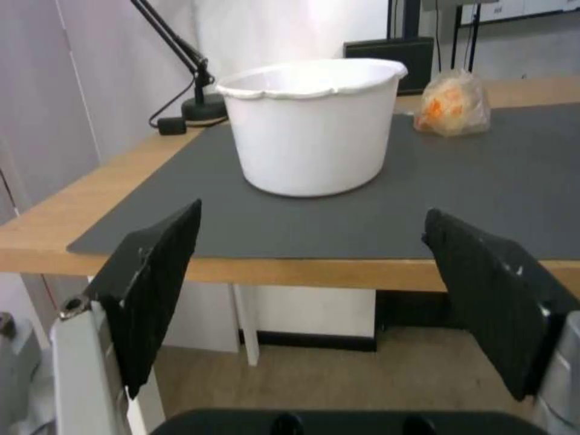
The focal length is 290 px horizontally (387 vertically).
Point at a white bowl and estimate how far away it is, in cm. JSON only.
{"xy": [311, 121], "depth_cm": 28.6}
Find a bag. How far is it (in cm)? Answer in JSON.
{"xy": [454, 109], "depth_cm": 42.5}
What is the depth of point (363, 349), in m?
1.12
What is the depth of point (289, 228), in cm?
29.1
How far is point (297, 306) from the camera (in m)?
1.11
